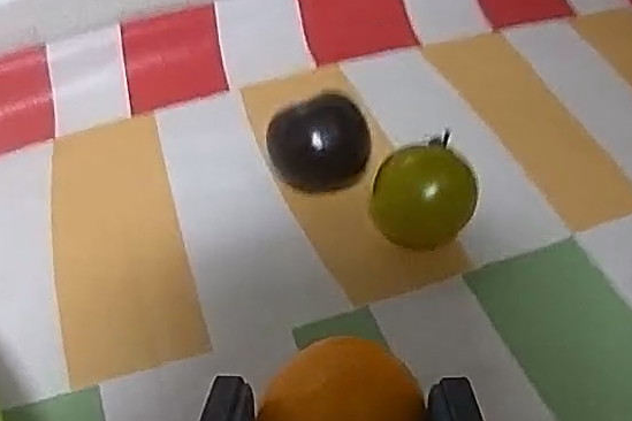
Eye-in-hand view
- Measuring sideways from the smaller green tomato at <426, 192>, which edge of the frame, right or left, could a ruler reach in the shortest distance?
= right
- Would a left-to-right scan of this photo reach the smaller green tomato at <426, 192> before the dark purple plum-like fruit at <314, 142>?
= no
